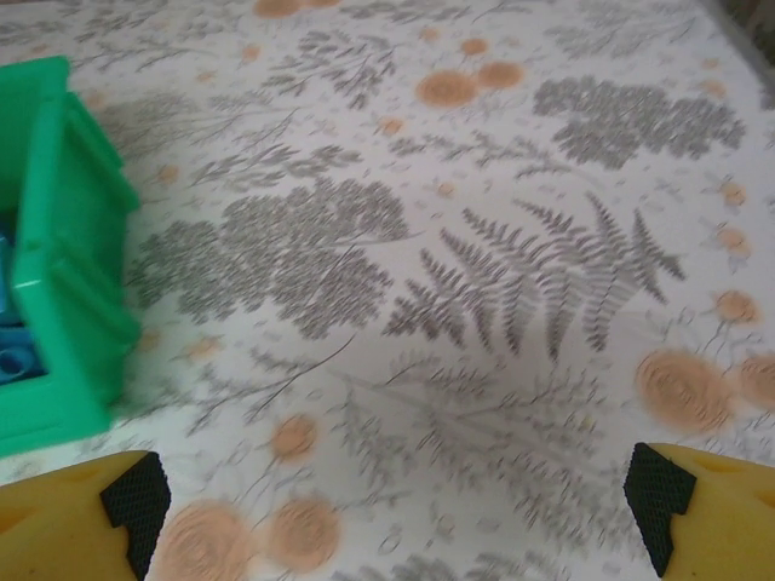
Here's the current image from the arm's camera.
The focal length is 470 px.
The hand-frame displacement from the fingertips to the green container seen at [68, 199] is 14 centimeters to the left, 2 centimeters up and 14 centimeters forward.
